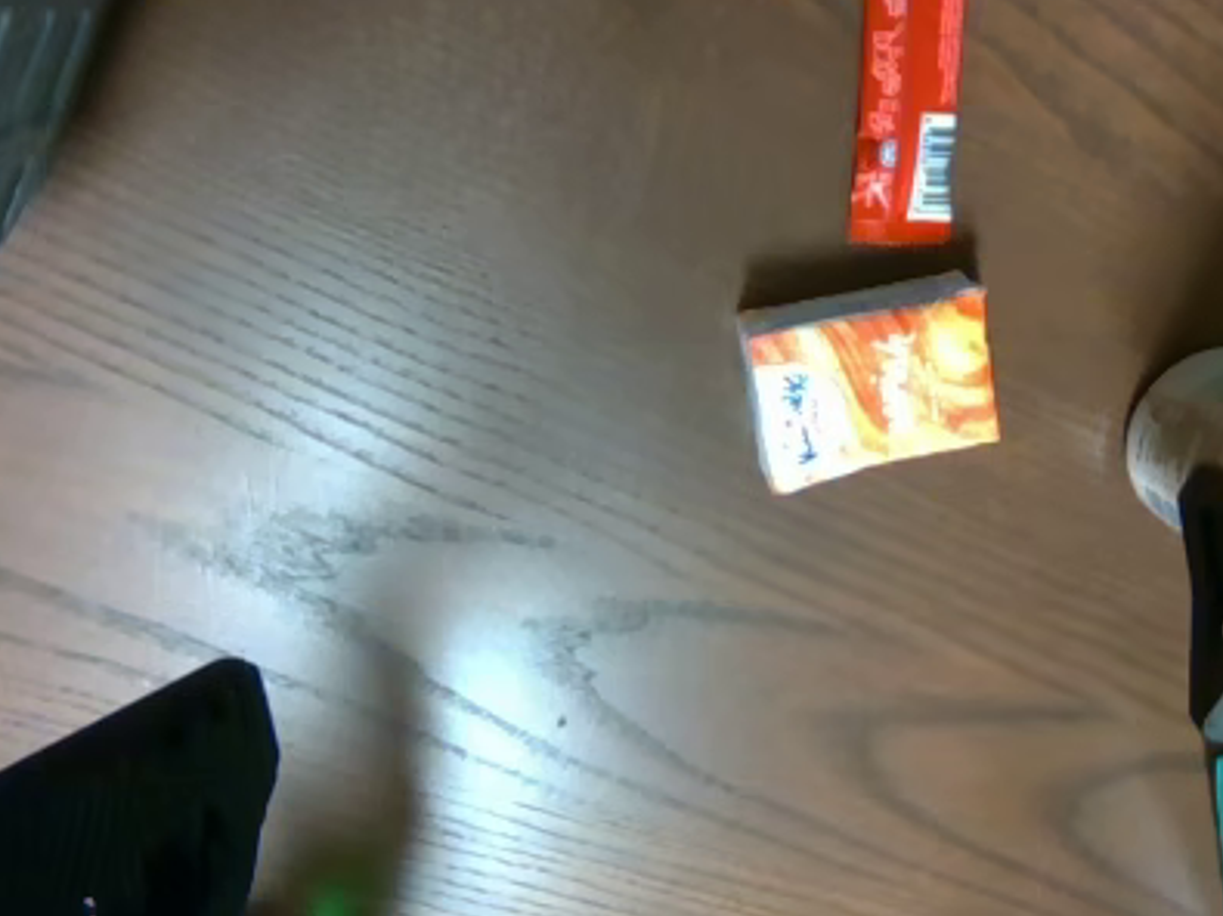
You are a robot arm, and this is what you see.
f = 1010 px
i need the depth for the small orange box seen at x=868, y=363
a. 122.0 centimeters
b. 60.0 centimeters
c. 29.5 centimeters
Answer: c
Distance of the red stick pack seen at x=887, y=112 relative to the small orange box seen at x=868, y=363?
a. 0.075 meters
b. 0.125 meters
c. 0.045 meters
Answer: a
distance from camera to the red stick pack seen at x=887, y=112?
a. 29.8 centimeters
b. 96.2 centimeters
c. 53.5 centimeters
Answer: a
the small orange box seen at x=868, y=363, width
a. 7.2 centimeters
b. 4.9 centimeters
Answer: a
